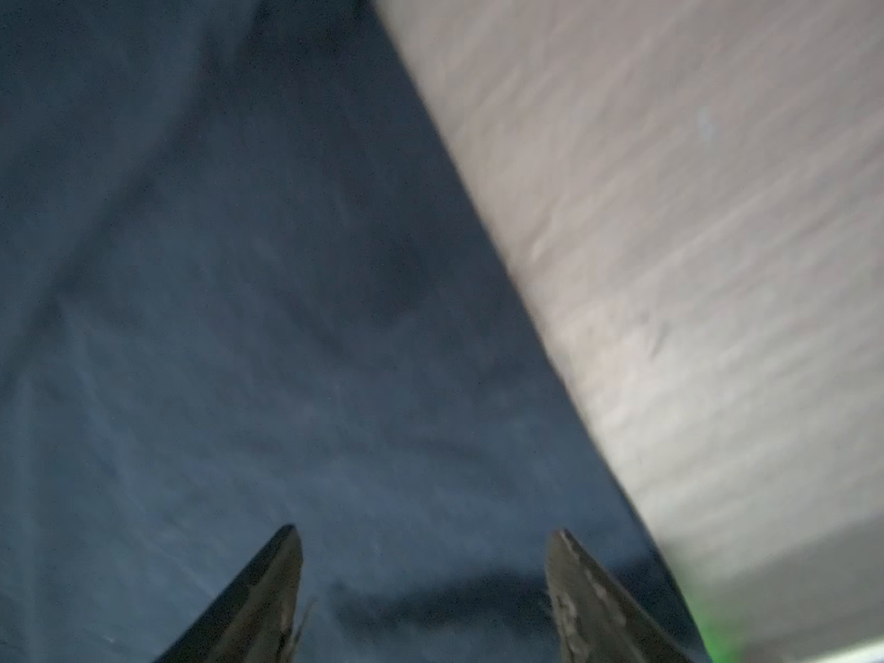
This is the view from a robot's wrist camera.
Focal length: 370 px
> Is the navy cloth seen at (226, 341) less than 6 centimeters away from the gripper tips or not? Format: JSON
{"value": false}
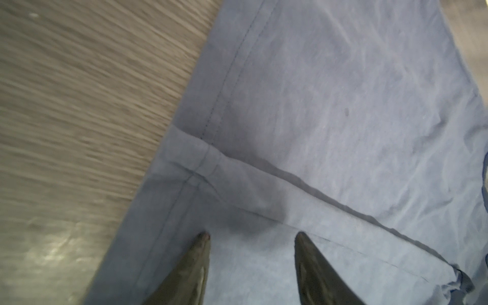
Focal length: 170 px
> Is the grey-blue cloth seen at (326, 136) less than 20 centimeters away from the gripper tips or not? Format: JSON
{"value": true}
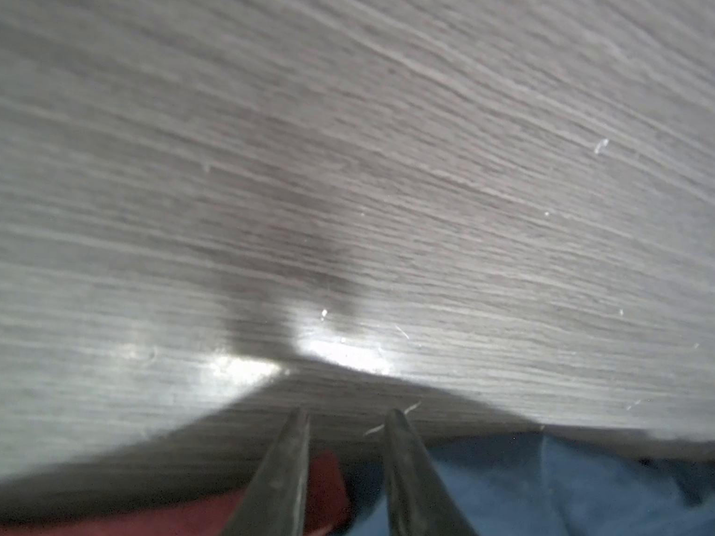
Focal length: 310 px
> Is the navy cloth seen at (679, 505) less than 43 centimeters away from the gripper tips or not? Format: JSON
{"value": true}
